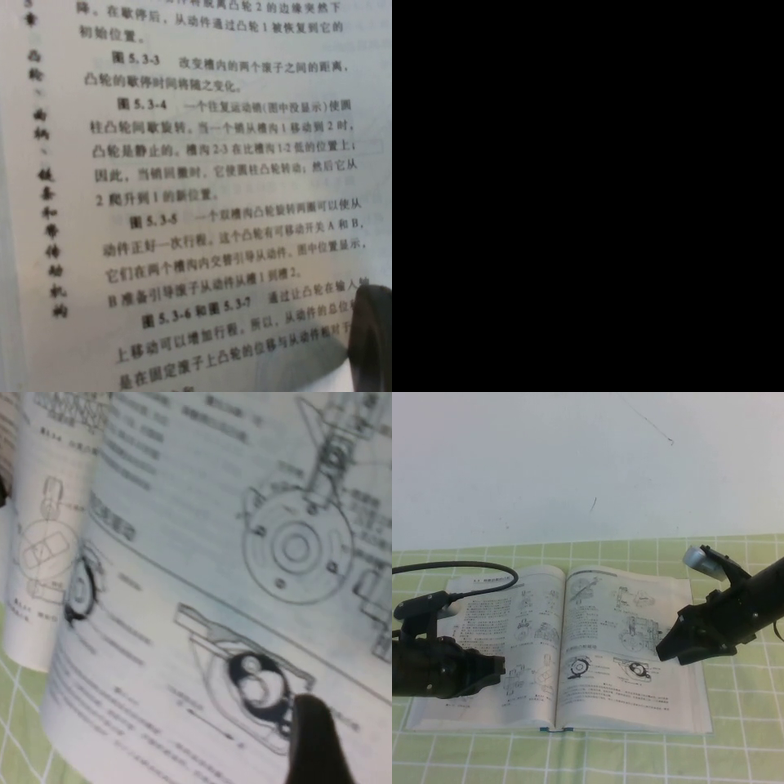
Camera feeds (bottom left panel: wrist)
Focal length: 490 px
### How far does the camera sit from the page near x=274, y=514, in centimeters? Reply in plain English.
The distance from the camera to the page near x=274, y=514 is 14.2cm.

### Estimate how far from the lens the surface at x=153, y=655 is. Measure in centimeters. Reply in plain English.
Along the camera's viewing axis, the surface at x=153, y=655 is 17.7cm out.

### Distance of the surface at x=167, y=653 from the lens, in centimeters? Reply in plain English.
Looking through the camera, the surface at x=167, y=653 is about 17.3cm away.

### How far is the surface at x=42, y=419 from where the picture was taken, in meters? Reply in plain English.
The estimated depth of the surface at x=42, y=419 from the camera is 0.209m.

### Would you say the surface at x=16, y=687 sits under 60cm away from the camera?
Yes

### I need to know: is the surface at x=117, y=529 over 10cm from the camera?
Yes

